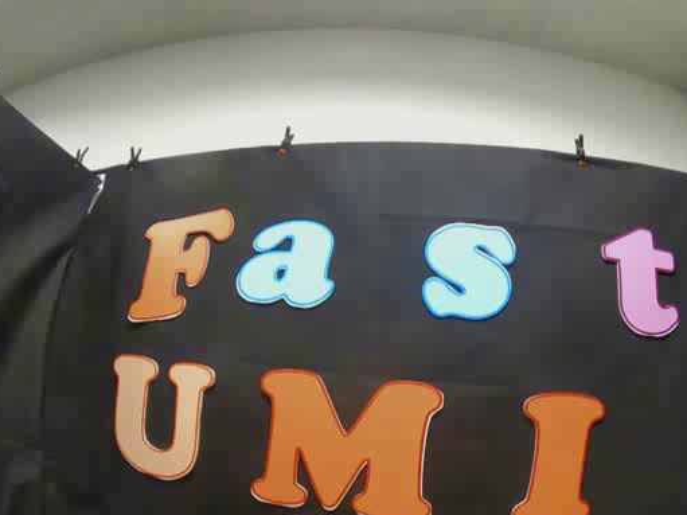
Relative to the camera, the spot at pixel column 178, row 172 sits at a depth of 133.9 cm.
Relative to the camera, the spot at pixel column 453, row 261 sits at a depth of 89.4 cm.
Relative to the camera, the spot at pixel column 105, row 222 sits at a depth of 131.7 cm.
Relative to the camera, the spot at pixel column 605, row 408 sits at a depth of 65.9 cm.
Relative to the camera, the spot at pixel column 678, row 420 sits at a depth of 59.8 cm.
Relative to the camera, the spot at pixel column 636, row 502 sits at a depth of 54.6 cm.
